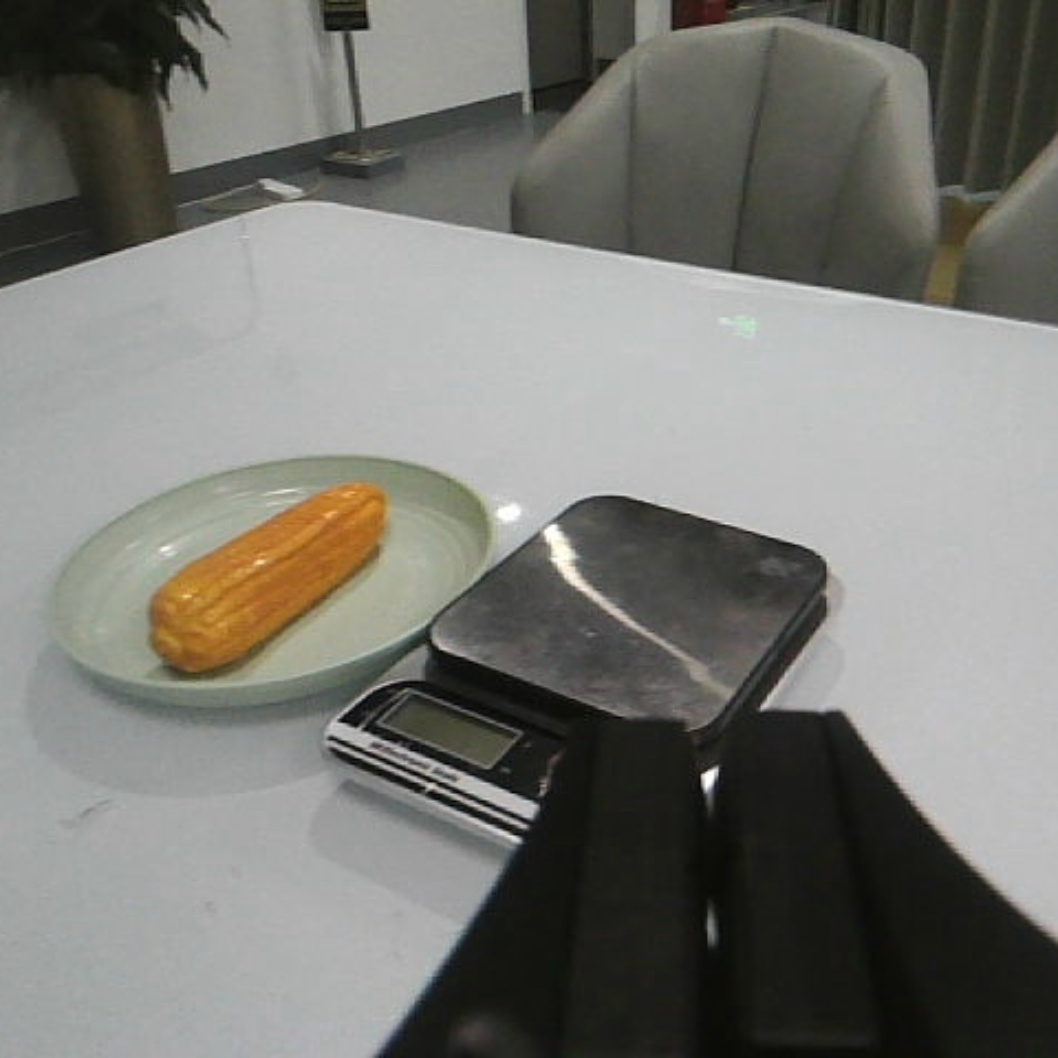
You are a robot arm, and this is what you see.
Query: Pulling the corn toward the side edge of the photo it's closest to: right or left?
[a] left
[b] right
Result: a
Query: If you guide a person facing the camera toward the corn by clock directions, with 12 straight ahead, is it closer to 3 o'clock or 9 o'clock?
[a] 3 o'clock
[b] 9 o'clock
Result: a
